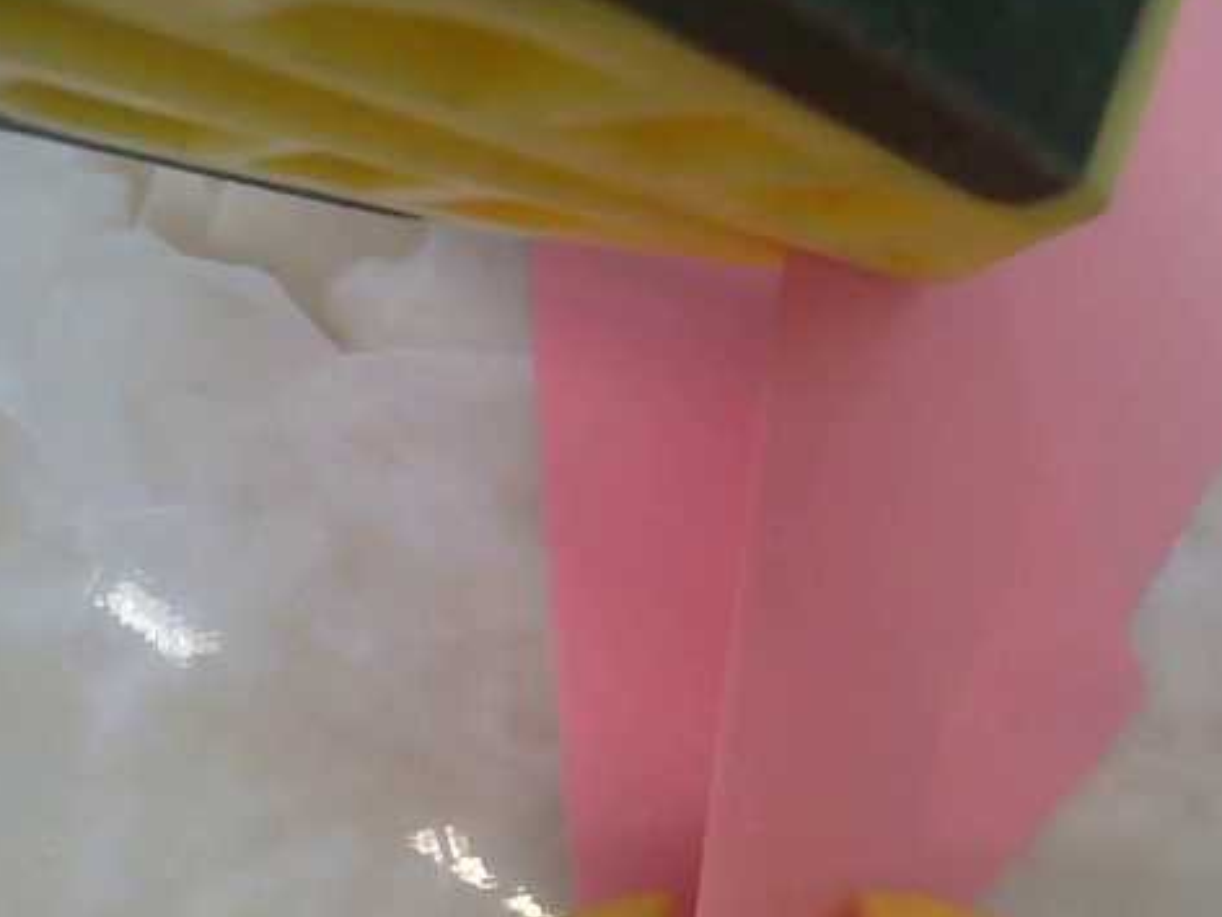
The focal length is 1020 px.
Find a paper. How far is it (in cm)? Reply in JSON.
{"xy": [902, 578], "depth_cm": 11.1}
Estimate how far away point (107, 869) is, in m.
0.105
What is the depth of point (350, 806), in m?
0.111
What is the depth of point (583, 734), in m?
0.116
